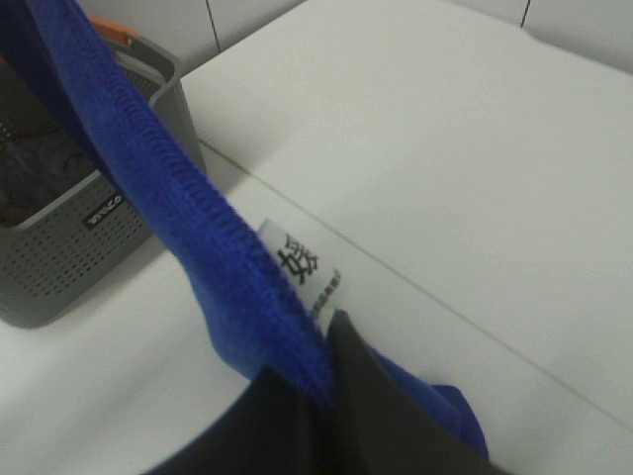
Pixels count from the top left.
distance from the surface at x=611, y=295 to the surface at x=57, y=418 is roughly 0.638m
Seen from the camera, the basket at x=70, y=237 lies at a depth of 0.534m.
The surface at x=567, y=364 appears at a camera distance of 0.539m.
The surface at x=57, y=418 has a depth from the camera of 0.547m.
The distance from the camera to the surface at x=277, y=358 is 0.091m.
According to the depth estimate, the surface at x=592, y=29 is 0.792m from the camera.
